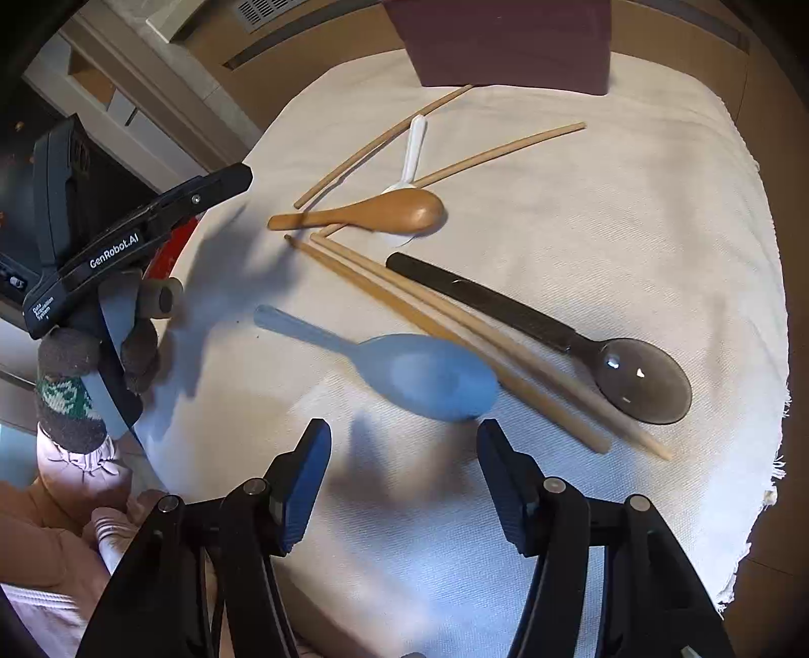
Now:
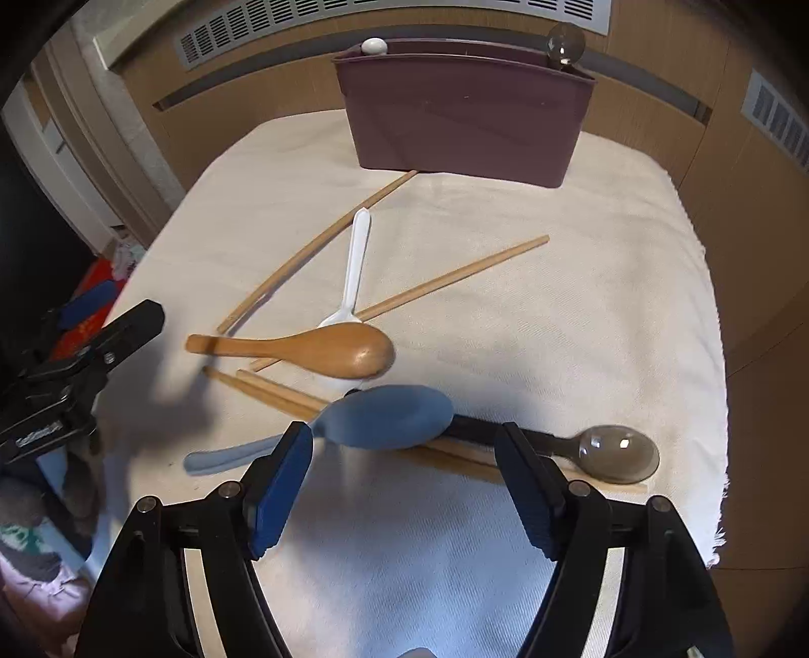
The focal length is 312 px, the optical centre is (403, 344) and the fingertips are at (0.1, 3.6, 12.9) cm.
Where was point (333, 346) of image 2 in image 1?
[392, 206]
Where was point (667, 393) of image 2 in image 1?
[712, 262]
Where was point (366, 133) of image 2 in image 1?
[423, 58]
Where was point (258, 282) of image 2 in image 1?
[330, 170]
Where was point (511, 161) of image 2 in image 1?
[552, 71]
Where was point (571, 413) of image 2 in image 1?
[609, 266]
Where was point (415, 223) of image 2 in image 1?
[468, 120]
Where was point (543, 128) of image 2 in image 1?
[573, 39]
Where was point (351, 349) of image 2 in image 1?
[407, 208]
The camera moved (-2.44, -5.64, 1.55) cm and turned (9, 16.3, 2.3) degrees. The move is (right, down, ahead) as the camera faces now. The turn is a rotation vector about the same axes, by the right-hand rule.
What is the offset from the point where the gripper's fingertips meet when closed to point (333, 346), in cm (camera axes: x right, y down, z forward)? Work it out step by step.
Match in image 1: (392, 206)
Lens distortion: too large to triangulate
Estimated depth ≈ 15.5 cm
Right of the camera = (x - centre x) × depth / focal length = (333 - 403) × 15.5 / 312 = -3.5 cm
Down from the camera = (y - centre y) × depth / focal length = (346 - 344) × 15.5 / 312 = 0.1 cm
Offset = (right, down, depth) - fingertips = (-3.5, 0.1, 15.5) - (0.1, 3.6, 12.9) = (-3.6, -3.5, 2.6) cm
Between the fingers? no
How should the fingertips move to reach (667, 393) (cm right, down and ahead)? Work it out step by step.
Match in image 1: (712, 262)
Lens distortion: too large to triangulate
Estimated depth ≈ 12.8 cm
Right of the camera ≈ 15.0 cm
Down from the camera ≈ 2.8 cm
Offset = (right, down, depth) - fingertips = (15.0, 2.8, 12.8) - (0.1, 3.6, 12.9) = (14.9, -0.8, -0.1) cm
Between the fingers? no
